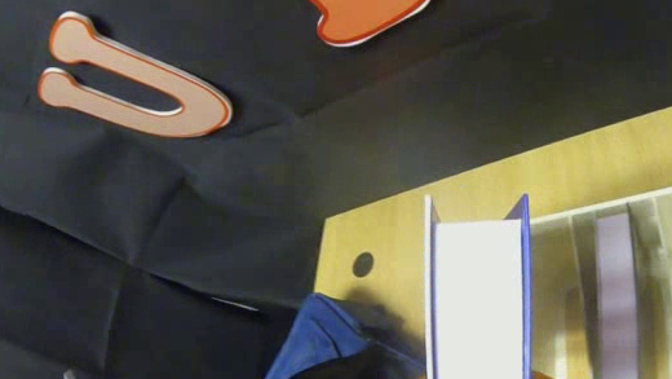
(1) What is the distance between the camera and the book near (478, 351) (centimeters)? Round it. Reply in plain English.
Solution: Maybe 13 cm.
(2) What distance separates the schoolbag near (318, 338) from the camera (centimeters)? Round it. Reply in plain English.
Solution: 62 cm or so.
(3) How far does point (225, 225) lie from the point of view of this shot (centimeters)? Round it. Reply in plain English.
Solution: Around 86 cm.
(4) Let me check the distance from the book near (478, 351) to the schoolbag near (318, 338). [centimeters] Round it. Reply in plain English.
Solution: Best guess: 54 cm.
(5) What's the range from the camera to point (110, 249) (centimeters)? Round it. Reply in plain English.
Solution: 80 cm, roughly.
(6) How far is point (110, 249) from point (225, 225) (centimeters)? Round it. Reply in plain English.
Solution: I get 28 cm.
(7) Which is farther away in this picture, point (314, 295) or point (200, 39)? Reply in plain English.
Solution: Point (314, 295), by depth.
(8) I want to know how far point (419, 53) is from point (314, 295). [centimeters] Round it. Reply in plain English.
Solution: I'd say 45 cm.
